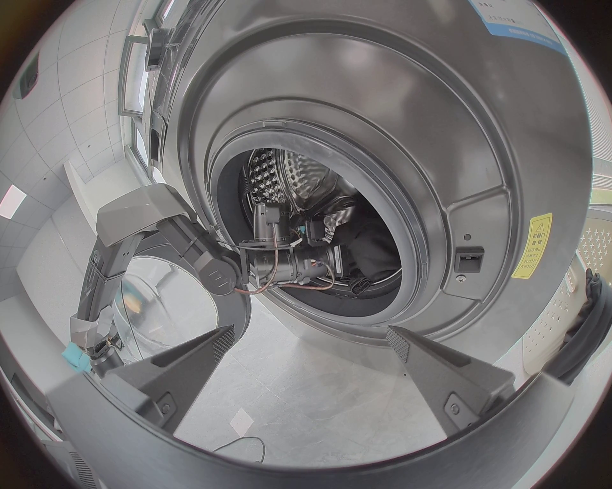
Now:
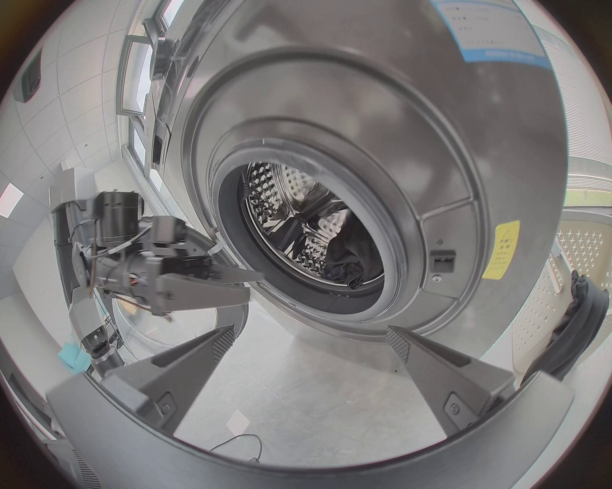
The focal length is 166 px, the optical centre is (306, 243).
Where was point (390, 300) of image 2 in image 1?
[406, 302]
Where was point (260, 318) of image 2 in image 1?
[263, 318]
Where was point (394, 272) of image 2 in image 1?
[413, 271]
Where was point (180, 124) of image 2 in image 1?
[176, 113]
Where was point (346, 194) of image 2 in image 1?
[361, 181]
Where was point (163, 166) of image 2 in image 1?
[162, 162]
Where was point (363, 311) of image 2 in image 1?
[375, 314]
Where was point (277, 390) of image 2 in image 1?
[281, 392]
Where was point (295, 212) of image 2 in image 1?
[300, 209]
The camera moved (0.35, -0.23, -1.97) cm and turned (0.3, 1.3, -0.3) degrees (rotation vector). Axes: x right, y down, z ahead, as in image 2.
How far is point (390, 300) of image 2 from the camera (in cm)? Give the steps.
Same point in image 1: (406, 302)
Lens distortion: too large to triangulate
Depth: about 18.0 cm
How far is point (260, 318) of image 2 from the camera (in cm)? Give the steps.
Same point in image 1: (263, 318)
Lens distortion: small
Without the rotation = (263, 318) rotated by (-0.3, -1.3, 0.3) degrees = (258, 319)
Disparity in x = 258 - 260 = -2 px, too small to triangulate
Depth: about 81.7 cm
